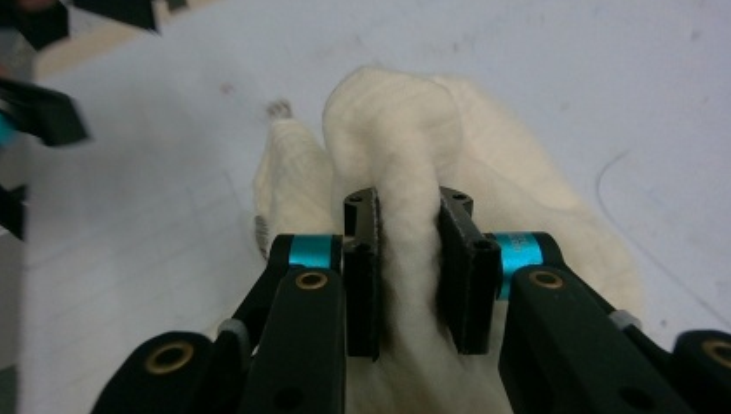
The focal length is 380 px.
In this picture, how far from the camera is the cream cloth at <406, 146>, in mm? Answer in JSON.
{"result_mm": 106}

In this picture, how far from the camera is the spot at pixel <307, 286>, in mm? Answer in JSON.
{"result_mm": 64}

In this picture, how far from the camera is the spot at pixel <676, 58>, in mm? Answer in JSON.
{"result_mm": 210}

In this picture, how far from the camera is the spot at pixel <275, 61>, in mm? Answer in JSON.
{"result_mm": 264}

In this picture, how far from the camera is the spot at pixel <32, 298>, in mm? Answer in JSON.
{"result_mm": 191}

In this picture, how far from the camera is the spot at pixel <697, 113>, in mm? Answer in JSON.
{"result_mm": 189}

